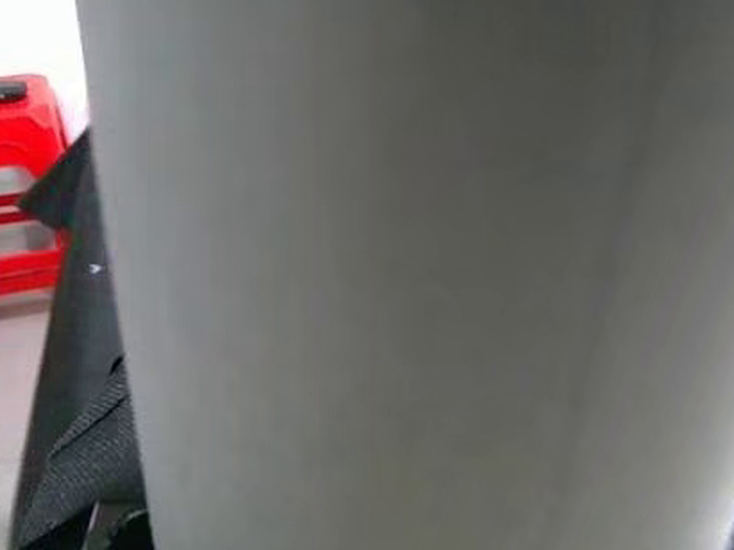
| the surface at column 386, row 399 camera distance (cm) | 5.2 |
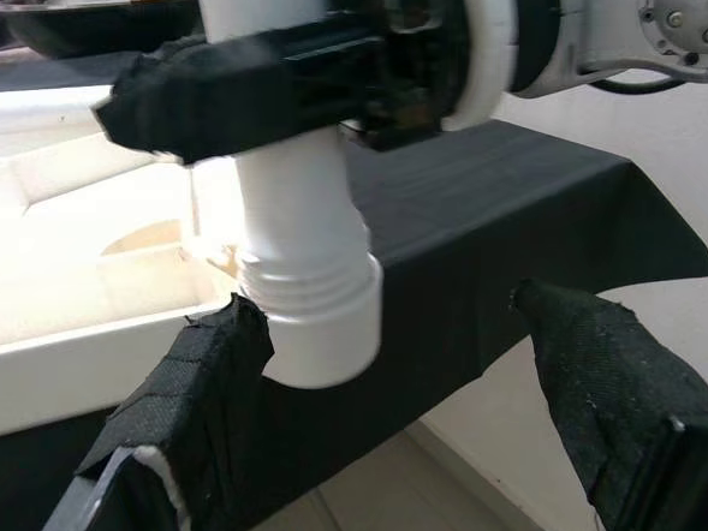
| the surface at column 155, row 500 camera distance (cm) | 6.2 |
